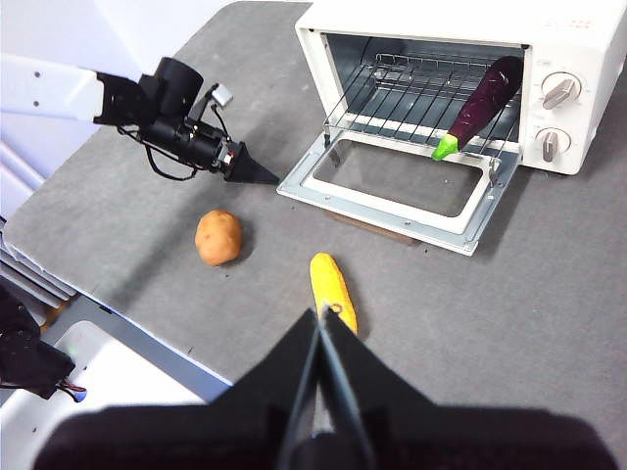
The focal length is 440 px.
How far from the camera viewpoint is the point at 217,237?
1.988ft

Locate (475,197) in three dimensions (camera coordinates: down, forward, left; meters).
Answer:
(-0.044, 0.536, -0.187)

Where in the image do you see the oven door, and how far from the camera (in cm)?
[398,185], 63.7 cm

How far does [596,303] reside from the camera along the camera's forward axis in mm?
467

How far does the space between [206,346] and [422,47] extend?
0.547 metres

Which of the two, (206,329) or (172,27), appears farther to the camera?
(172,27)

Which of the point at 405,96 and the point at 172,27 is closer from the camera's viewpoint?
the point at 405,96

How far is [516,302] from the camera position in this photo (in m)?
0.492

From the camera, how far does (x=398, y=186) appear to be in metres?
0.636

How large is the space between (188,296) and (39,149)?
1139mm

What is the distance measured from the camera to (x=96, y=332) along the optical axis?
2.078 ft

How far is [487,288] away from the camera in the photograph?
1.678ft

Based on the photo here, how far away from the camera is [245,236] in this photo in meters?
0.663

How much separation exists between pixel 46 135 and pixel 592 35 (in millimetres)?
1540

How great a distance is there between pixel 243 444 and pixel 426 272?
51.1cm

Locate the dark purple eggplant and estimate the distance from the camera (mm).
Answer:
(484,101), 519 mm

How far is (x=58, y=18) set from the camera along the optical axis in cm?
133.8

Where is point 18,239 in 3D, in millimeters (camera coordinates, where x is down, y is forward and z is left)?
(11, 814, 556)

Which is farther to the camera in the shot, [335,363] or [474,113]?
[474,113]
